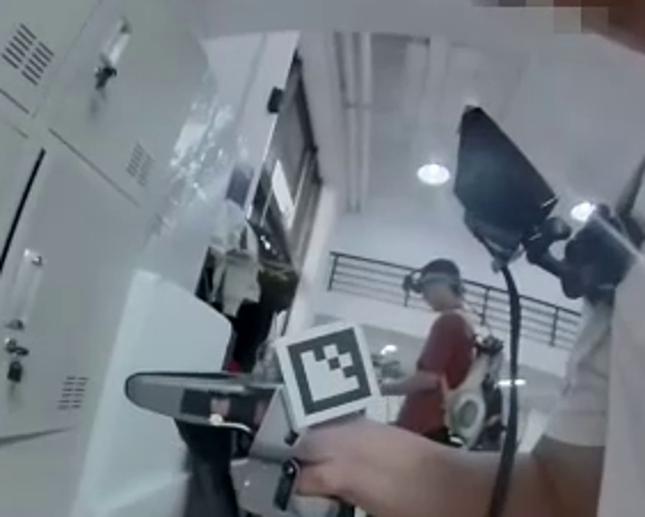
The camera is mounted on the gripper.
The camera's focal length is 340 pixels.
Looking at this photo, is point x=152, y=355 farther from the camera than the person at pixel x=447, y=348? no
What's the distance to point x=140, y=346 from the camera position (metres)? 0.611 m
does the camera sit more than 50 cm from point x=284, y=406 no
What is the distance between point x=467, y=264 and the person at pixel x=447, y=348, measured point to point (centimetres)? 520.4 cm
